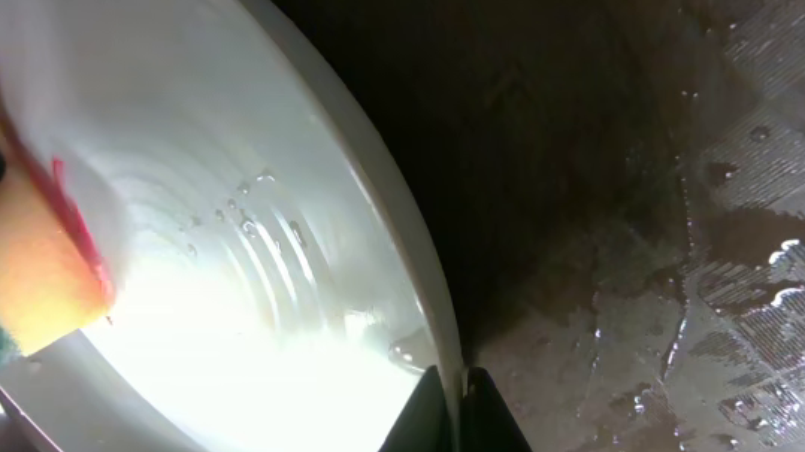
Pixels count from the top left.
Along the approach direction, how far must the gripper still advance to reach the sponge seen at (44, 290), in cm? 4.8 cm
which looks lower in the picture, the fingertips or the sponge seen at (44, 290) the fingertips
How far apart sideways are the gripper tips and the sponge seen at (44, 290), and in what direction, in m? 0.124 m to the left
